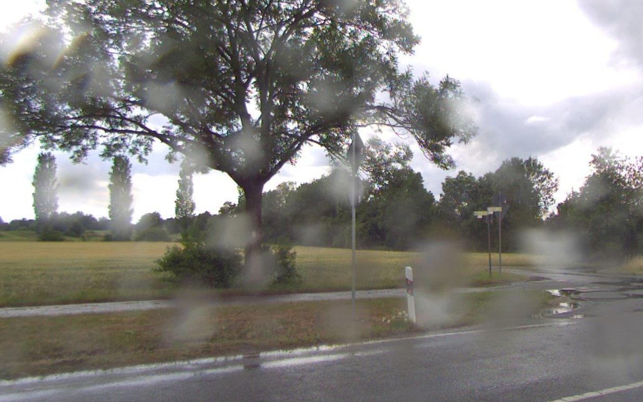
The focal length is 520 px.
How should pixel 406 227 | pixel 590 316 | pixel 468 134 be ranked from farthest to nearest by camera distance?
pixel 406 227 > pixel 468 134 > pixel 590 316

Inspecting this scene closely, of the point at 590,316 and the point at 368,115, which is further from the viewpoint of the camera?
the point at 368,115

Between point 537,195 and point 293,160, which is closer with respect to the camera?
point 293,160

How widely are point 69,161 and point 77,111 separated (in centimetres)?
434

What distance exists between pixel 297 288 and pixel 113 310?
19.6ft

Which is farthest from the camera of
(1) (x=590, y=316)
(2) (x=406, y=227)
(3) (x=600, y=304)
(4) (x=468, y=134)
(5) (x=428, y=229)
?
(5) (x=428, y=229)

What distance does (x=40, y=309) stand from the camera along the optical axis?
11843 mm

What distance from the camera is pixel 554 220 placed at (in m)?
62.1

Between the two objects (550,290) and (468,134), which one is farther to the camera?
(468,134)

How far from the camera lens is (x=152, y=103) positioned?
13.4 m

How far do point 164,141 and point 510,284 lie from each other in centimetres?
1140

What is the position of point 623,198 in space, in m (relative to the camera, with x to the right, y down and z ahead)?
(29.99, -0.29, 49.10)

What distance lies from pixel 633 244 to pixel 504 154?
1831 centimetres

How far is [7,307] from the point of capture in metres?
12.5

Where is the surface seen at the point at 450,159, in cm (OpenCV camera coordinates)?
(443, -135, 1747)

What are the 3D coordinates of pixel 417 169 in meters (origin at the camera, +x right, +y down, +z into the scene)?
(13.84, -4.26, 73.53)

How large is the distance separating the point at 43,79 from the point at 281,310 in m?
9.26

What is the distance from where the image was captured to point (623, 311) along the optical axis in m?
10.4

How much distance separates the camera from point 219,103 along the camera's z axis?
1556cm

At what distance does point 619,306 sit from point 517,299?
2221 mm

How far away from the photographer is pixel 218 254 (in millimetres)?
15612

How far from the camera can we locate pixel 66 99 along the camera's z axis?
14.3m

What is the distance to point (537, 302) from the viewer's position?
11.7 metres
